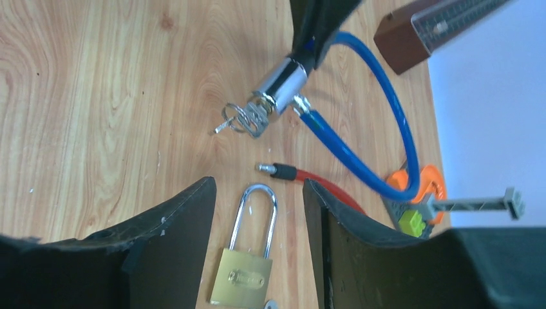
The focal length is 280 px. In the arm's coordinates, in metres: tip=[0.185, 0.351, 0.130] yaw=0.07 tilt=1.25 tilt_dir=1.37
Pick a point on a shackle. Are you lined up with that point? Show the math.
Shackle: at (255, 187)
Spot straight below the gripper: (179, 202)
Offset right in the picture: about 0.074 m
Offset up in the picture: about 0.020 m
Picture right, in the arm's axes = (cos(yaw), sin(yaw)) = (cos(0.07), sin(0.07)) = (0.998, 0.070)
Picture up, in the arm's axes = (-sin(yaw), cos(yaw)) = (-0.070, 0.998)
Move = offset right * picture right + offset up * picture up = 0.074 * (0.998, 0.070) + 0.020 * (-0.070, 0.998) = (0.072, 0.025) m
Goal = tip + move = (0.185, 0.351) + (0.072, 0.025) = (0.257, 0.376) m
Distance to move = sqrt(0.072^2 + 0.025^2) = 0.076 m
Lined up (within 0.02 m)? 0.076 >= 0.02, so no
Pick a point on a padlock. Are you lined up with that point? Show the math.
Padlock: at (239, 290)
Spot straight below the gripper: (179, 202)
Offset right in the picture: about 0.055 m
Offset up in the picture: about -0.073 m
Picture right, in the arm's axes = (cos(yaw), sin(yaw)) = (cos(0.07), sin(0.07)) = (0.998, 0.070)
Picture up, in the arm's axes = (-sin(yaw), cos(yaw)) = (-0.070, 0.998)
Move = offset right * picture right + offset up * picture up = 0.055 * (0.998, 0.070) + (-0.073) * (-0.070, 0.998) = (0.060, -0.069) m
Goal = tip + move = (0.185, 0.351) + (0.060, -0.069) = (0.245, 0.282) m
Distance to move = sqrt(0.060^2 + (-0.069)^2) = 0.091 m
Lined up (within 0.02 m)? 0.091 >= 0.02, so no
